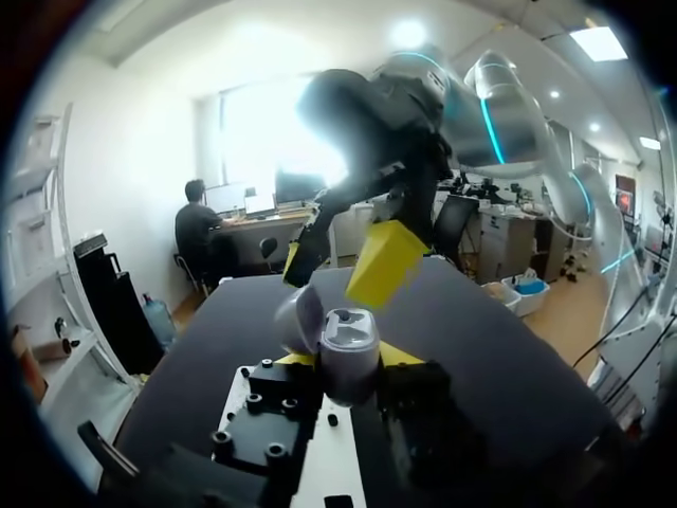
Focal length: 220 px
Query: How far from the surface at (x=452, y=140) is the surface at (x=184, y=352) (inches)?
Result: It's about 21.7 inches.
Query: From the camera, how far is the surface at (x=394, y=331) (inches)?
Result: About 13.9 inches from the camera.
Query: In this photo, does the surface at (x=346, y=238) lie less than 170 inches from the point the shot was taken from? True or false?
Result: true
